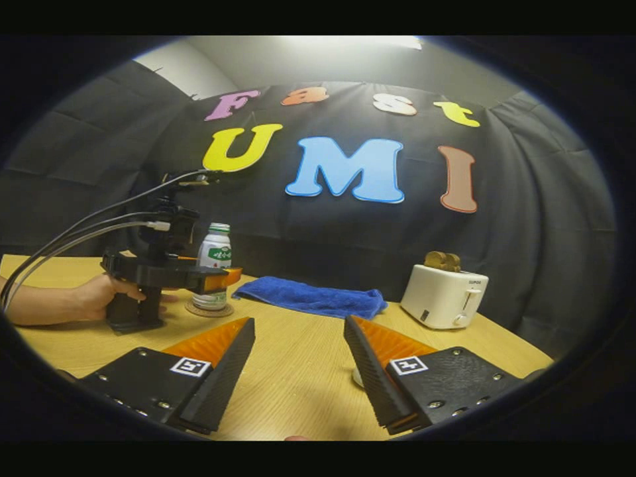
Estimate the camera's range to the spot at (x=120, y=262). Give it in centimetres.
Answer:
I'd estimate 16.1 centimetres.
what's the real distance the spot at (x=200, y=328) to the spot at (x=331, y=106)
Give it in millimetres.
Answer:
It's about 1021 millimetres.
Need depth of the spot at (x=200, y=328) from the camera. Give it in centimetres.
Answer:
26.6 centimetres, roughly.
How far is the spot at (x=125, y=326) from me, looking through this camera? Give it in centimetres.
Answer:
The depth is 16.7 centimetres.
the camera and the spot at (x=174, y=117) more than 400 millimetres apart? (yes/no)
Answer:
Yes.
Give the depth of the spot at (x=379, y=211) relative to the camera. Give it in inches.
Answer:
Looks like 25.3 inches.
